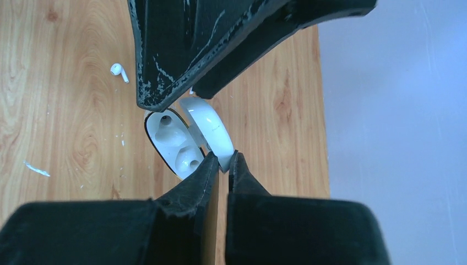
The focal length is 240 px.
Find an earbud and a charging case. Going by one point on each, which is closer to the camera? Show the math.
Earbud: at (117, 70), depth: about 35.5 cm
Charging case: at (179, 138), depth: about 13.9 cm
Compare the depths: 13.9 < 35.5
Answer: charging case
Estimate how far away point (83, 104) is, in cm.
33.4
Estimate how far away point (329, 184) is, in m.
0.608
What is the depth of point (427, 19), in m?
0.451
